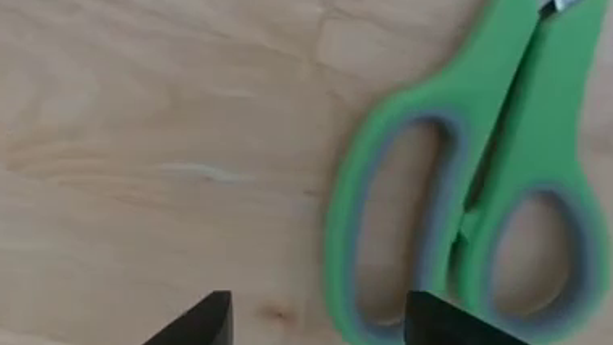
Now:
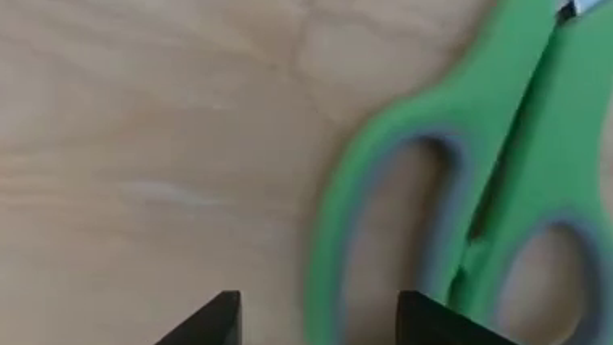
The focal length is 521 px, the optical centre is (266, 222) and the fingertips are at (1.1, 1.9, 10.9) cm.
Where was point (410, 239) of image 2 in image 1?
[414, 209]
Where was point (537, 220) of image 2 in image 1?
[526, 191]
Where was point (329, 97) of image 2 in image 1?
[344, 82]
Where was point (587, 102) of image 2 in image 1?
[567, 88]
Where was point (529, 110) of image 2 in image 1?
[517, 95]
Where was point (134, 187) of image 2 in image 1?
[171, 167]
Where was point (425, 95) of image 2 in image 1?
[423, 85]
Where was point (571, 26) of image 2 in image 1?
[552, 22]
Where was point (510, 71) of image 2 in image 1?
[498, 63]
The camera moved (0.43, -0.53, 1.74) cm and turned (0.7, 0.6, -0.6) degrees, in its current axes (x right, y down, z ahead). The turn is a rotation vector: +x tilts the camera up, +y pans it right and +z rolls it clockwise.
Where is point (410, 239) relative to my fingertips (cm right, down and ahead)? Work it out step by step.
Match in image 1: (414, 209)
Lens distortion: small
Corrected for the turn = (414, 209) rotated by (-0.7, -0.6, 0.6) degrees = (408, 217)
Shift in y = 217 - 239 = -22 px
Pixels from centre = 217 - 222 = -5 px
Depth = (focal length * move down - pixels from centre * move ahead) / shift = (521 * (-0.53) - (-5) * 1.74) / (-22) = (-276.13 - (-8.7)) / (-22) = -267.43 / (-22) = 12.2 cm
Right of the camera = (x - centre x) * depth / focal length = (410 - 266) * 12.2 / 521 = 3.4 cm
Down from the camera = (y - centre y) * depth / focal length = (239 - 222) * 12.2 / 521 = 0.4 cm
Offset = (right, down, depth) - fingertips = (3.4, 0.4, 12.2) - (1.1, 1.9, 10.9) = (2.3, -1.5, 1.3) cm
Would the fingertips close on that exact spot? no
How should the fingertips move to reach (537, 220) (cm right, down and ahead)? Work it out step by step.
Match in image 1: (526, 191)
Lens distortion: small
Corrected for the turn = (526, 191) rotated by (-0.7, -0.6, 0.6) degrees = (519, 200)
Shift in y = 200 - 220 = -20 px
Pixels from centre = 200 - 222 = -22 px
Depth = (focal length * move down - pixels from centre * move ahead) / shift = (521 * (-0.53) - (-22) * 1.74) / (-20) = (-276.13 - (-38.28)) / (-20) = -237.85 / (-20) = 11.9 cm
Right of the camera = (x - centre x) * depth / focal length = (537 - 266) * 11.9 / 521 = 6.2 cm
Down from the camera = (y - centre y) * depth / focal length = (220 - 222) * 11.9 / 521 = 0.0 cm
Offset = (right, down, depth) - fingertips = (6.2, 0.0, 11.9) - (1.1, 1.9, 10.9) = (5.1, -1.9, 1.0) cm
Would the fingertips close on that exact spot? no
